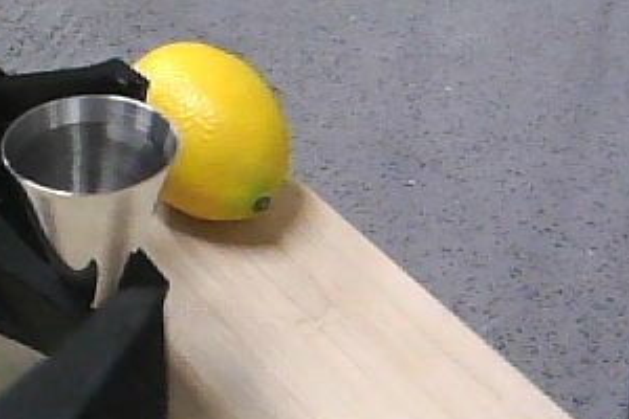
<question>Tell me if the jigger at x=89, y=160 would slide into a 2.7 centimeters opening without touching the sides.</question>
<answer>no</answer>
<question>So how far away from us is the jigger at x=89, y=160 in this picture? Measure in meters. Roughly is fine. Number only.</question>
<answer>0.30</answer>
